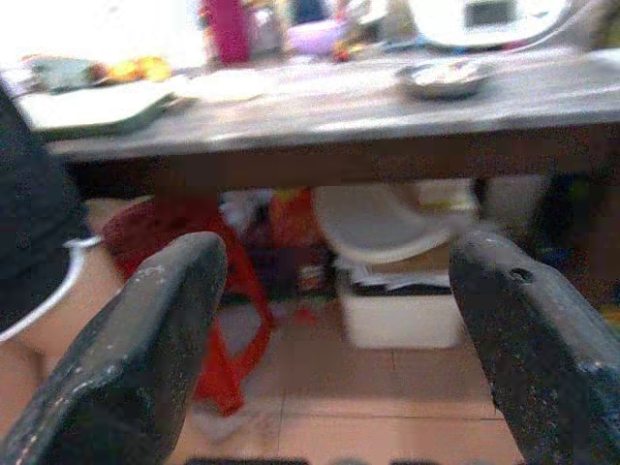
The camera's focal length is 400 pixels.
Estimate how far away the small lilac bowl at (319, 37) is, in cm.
89.5
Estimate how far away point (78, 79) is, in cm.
75.8
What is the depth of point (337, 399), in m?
0.92
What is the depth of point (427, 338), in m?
0.97
